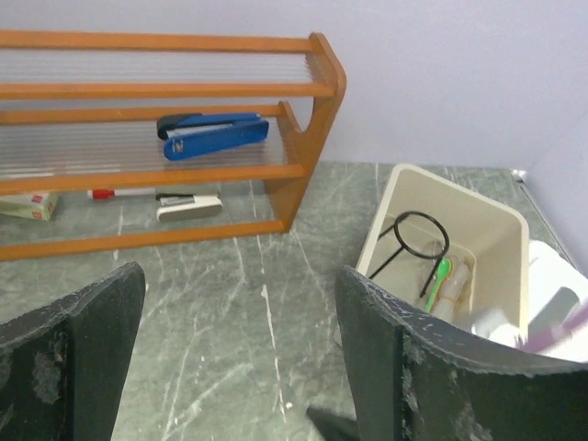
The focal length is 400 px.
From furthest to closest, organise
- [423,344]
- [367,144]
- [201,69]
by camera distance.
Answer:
[367,144]
[201,69]
[423,344]

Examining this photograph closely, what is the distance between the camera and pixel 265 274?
0.62m

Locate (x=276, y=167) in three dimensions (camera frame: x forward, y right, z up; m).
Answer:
(0.550, -0.026, 0.073)

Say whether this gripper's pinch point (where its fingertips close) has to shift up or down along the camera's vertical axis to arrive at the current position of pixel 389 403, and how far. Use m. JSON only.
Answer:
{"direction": "down", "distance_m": 0.023}

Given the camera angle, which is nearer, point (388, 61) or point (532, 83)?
point (388, 61)

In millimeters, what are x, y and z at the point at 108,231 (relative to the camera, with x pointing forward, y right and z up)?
(598, -292, -18)

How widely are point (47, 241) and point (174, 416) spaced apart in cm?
32.1

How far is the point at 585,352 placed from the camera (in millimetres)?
664

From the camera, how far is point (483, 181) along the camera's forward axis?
89.4 cm

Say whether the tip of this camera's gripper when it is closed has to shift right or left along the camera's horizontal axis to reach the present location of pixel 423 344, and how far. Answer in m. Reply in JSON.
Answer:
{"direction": "right", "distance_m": 0.045}

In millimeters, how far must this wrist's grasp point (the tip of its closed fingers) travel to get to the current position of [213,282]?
464

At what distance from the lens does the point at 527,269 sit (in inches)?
22.20

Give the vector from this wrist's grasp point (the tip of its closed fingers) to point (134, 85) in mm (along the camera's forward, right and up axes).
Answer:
(238, -140, 154)

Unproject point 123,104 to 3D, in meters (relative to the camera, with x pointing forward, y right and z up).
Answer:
(0.587, -0.263, 0.179)

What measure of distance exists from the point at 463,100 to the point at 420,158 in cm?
14.9

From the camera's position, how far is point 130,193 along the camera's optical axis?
63.3 centimetres

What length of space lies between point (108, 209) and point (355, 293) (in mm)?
594

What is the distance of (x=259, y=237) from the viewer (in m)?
0.66

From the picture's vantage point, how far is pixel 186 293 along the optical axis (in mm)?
573

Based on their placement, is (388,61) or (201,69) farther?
(388,61)

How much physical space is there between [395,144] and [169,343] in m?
0.57

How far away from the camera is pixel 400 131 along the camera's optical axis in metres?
0.80

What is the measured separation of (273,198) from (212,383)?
324 millimetres

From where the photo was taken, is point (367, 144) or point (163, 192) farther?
point (367, 144)

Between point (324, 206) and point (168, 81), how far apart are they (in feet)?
1.32

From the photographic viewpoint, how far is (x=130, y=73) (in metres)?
0.40

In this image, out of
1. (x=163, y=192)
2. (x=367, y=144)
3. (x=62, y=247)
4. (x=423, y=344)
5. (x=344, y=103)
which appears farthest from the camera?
(x=367, y=144)
